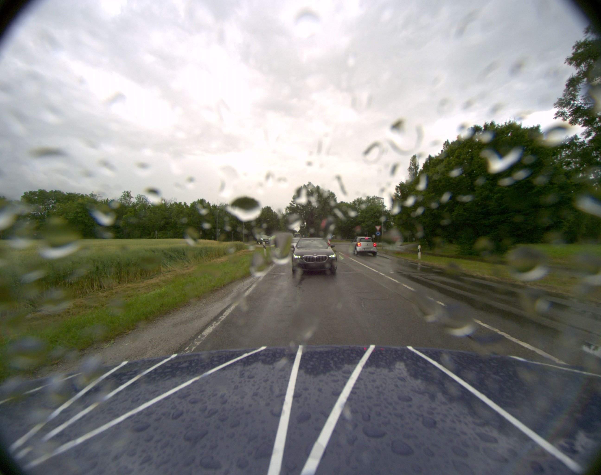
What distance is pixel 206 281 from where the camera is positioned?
726 cm

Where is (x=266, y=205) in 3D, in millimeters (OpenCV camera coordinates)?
(-10903, -10661, 66212)

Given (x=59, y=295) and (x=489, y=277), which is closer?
(x=59, y=295)

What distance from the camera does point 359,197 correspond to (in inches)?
2809

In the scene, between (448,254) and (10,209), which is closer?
(448,254)

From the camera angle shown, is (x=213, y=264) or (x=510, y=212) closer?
(x=213, y=264)

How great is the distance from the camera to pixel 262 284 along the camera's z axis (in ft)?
24.7

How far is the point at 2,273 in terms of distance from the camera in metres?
5.44

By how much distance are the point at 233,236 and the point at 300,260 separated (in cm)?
5995

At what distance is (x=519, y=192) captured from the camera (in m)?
13.6

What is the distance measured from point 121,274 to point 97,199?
73.6 metres

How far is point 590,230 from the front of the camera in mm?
63903

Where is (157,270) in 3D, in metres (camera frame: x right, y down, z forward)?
(-6.74, 1.43, 9.85)

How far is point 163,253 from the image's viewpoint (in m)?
12.6

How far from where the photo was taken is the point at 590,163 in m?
9.52

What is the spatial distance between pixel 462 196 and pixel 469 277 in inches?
395

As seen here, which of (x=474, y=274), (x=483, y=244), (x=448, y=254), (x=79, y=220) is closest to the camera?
(x=474, y=274)

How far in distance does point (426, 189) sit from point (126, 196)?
246 ft

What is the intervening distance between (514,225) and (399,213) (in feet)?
38.9

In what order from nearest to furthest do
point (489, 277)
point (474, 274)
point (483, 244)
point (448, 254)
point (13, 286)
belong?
1. point (13, 286)
2. point (489, 277)
3. point (474, 274)
4. point (483, 244)
5. point (448, 254)

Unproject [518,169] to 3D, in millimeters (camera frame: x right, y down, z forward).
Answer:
(14025, -4518, 13627)

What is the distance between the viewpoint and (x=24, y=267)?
6.01 metres

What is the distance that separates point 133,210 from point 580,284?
77.4 meters
